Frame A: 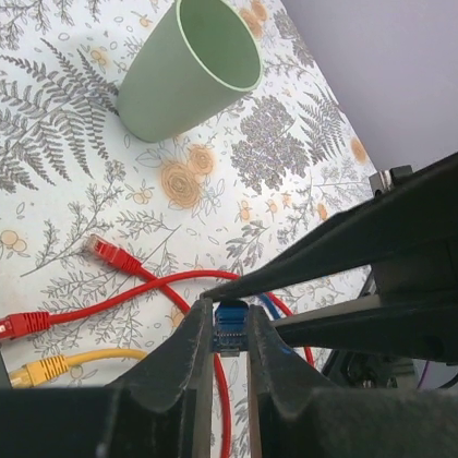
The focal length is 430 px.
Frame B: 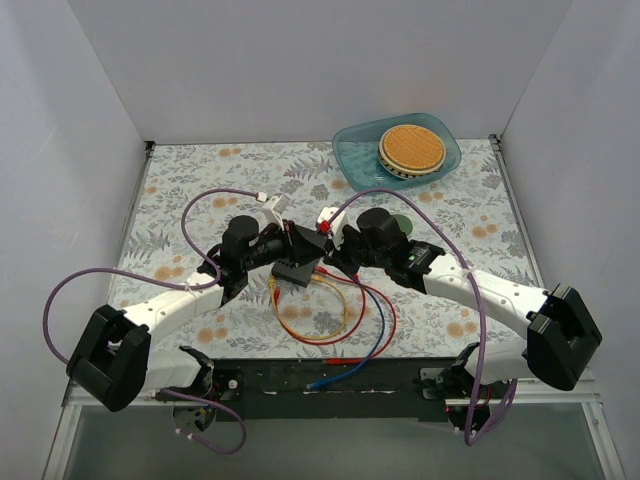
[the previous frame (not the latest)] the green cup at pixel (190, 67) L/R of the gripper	left
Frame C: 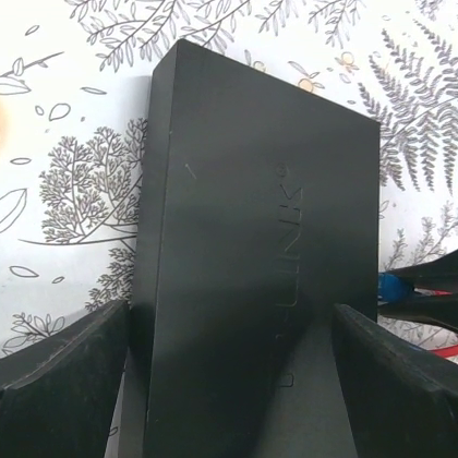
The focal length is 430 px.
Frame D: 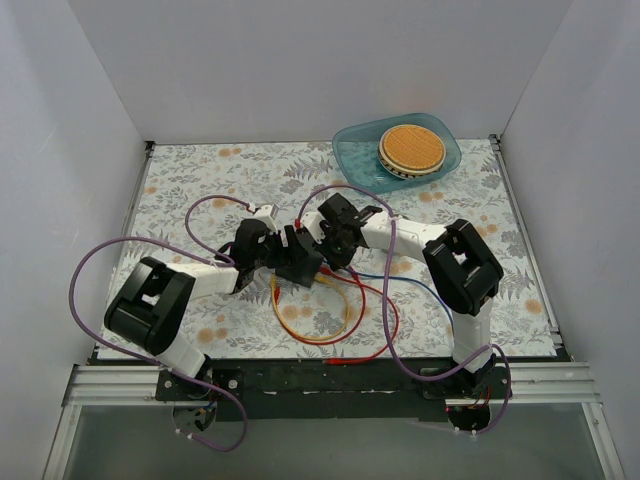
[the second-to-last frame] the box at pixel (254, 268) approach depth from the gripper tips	10mm
